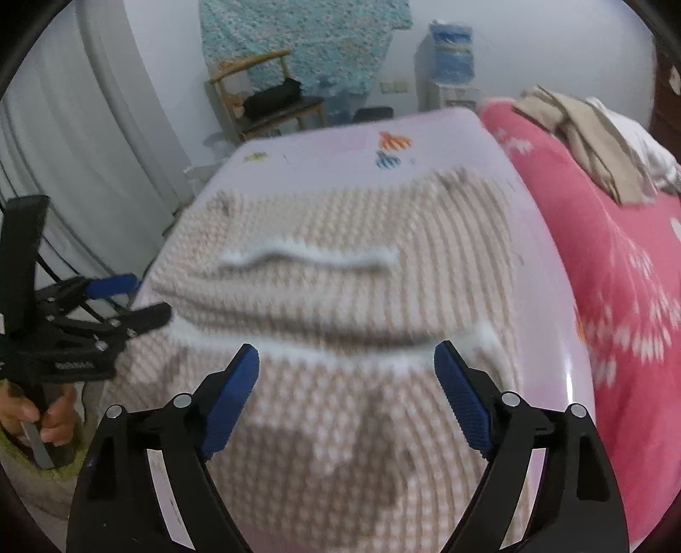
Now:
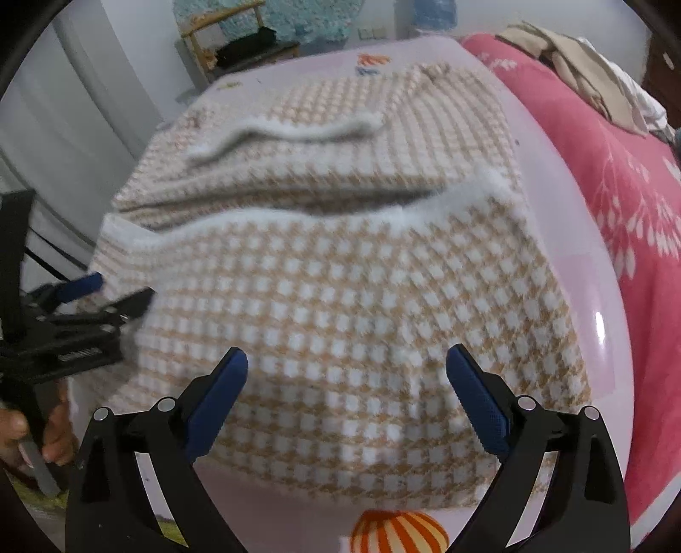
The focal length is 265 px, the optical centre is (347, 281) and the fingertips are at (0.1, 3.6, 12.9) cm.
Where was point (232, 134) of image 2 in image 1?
[263, 254]
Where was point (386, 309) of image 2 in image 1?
[384, 434]
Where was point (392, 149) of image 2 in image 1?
[403, 291]
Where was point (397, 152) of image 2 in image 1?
[408, 294]
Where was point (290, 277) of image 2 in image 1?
[315, 406]
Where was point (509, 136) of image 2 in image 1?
[511, 266]
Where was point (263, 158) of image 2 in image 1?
[291, 283]
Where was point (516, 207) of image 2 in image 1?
[499, 358]
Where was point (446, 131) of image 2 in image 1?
[454, 263]
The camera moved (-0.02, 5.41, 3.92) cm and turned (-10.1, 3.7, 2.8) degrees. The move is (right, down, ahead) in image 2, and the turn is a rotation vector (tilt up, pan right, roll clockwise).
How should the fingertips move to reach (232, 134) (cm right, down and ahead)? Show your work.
In image 1: (263, 254)
Lens distortion: too large to triangulate
Estimated depth ~ 17.1 cm
Right of the camera ~ -9.1 cm
Down from the camera ~ -11.6 cm
From the fingertips = (right, down, depth) - fingertips = (-9.1, -11.6, 17.1) - (0.1, 3.6, 12.9) = (-9.2, -15.2, 4.2) cm
If I closed now, would that point be between the fingertips? no
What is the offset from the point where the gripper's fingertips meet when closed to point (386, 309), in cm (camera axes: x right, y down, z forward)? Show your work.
In image 1: (384, 434)
Lens distortion: too large to triangulate
Estimated depth ~ 12.0 cm
Right of the camera = (x - centre x) * depth / focal length = (386 - 347) * 12.0 / 265 = 1.8 cm
Down from the camera = (y - centre y) * depth / focal length = (309 - 281) * 12.0 / 265 = 1.3 cm
From the fingertips = (right, down, depth) - fingertips = (1.8, 1.3, 12.0) - (0.1, 3.6, 12.9) = (1.7, -2.3, -0.9) cm
If I closed now, would that point be between the fingertips? no
